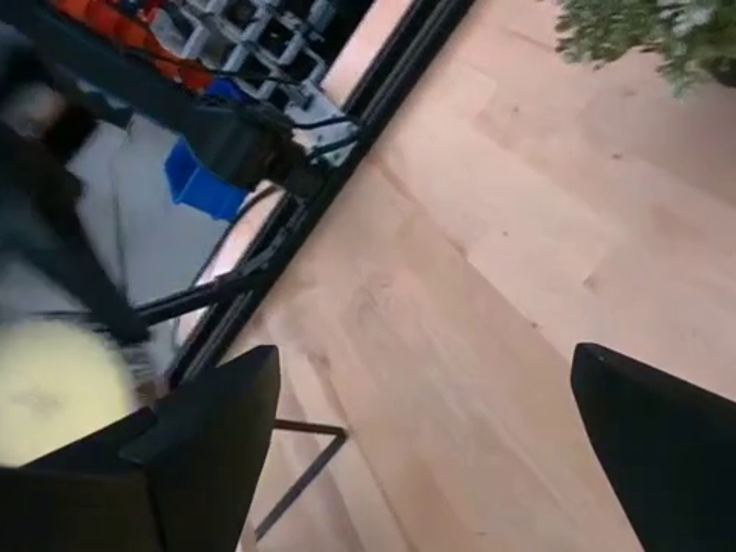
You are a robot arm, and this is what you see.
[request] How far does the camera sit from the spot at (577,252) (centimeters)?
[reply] 35.9 centimeters
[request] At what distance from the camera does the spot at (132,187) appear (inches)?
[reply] 148.5 inches
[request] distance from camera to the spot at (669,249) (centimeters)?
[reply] 31.5 centimeters
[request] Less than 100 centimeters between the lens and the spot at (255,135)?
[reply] Yes
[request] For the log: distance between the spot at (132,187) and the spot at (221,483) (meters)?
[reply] 4.152 meters
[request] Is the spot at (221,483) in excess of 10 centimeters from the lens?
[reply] No
